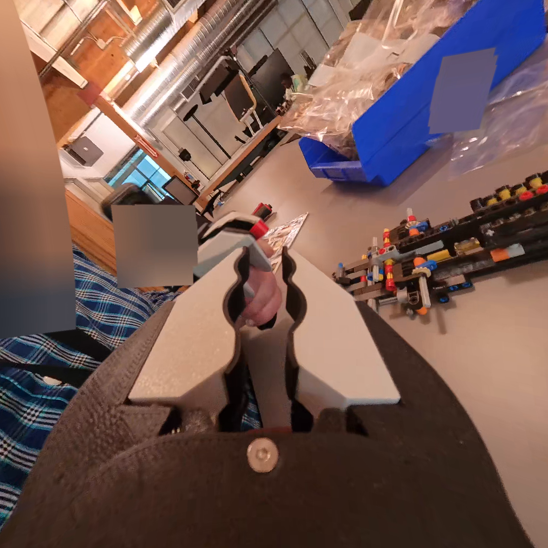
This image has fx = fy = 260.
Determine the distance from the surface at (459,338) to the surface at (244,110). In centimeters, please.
Roughly 235 centimeters.
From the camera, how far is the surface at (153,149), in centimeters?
Its depth is about 453 centimeters.
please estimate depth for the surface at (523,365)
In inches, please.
I'd say 6 inches.
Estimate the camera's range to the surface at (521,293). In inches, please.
The surface at (521,293) sits about 7 inches away.
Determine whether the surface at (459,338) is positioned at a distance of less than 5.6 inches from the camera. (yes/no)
no
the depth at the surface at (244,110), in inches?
81 inches or so.
